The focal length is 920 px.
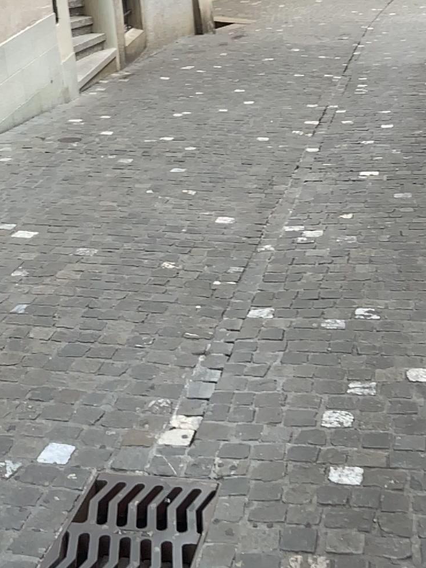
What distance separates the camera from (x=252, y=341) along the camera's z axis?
138 inches

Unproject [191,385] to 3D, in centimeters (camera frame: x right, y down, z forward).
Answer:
(-7, 34, 323)

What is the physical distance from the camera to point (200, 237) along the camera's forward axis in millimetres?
4576

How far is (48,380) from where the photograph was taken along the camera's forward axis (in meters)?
3.27

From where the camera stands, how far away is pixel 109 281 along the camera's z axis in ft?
13.5

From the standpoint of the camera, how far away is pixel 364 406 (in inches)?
119

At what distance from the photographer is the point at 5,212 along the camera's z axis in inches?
197

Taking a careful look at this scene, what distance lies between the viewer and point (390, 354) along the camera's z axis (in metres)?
3.34

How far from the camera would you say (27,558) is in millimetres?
2429

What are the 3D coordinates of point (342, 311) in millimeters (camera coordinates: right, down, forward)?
(523, 111, 3717)

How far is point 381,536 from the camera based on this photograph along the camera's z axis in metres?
2.42

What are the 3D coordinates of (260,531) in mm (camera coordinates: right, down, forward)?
(126, 642, 2482)
